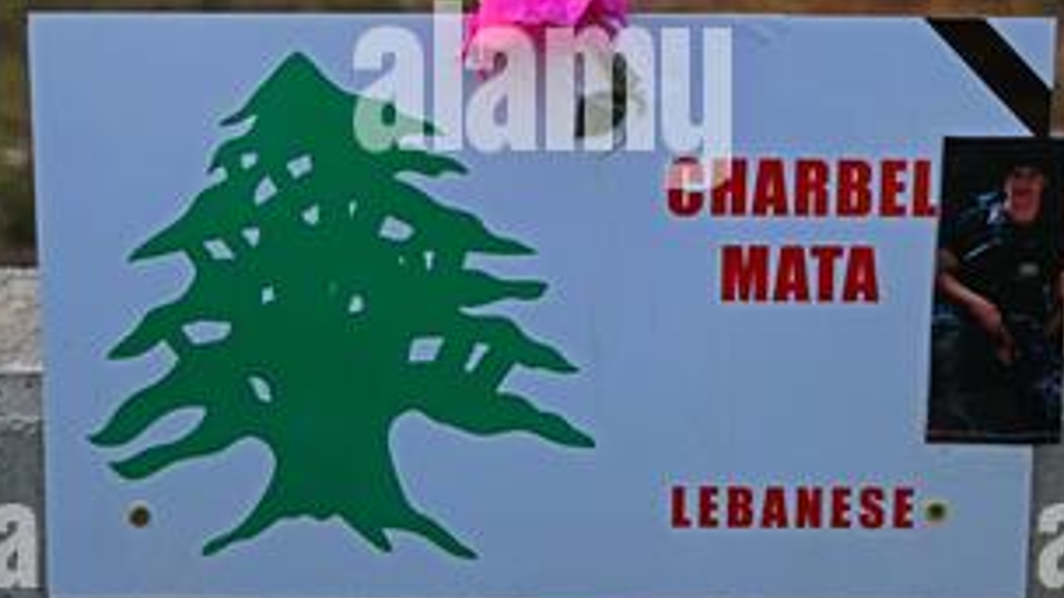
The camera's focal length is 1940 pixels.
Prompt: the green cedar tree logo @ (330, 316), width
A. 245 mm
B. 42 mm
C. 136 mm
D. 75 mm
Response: A

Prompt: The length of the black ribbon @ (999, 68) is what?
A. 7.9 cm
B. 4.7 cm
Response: A

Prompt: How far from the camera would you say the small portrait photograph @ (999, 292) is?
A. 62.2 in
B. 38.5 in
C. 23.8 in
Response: B

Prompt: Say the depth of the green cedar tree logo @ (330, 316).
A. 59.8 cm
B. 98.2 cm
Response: B

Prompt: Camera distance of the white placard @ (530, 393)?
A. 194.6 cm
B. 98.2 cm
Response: B

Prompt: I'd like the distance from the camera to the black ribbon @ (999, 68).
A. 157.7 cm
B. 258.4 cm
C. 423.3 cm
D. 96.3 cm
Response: D

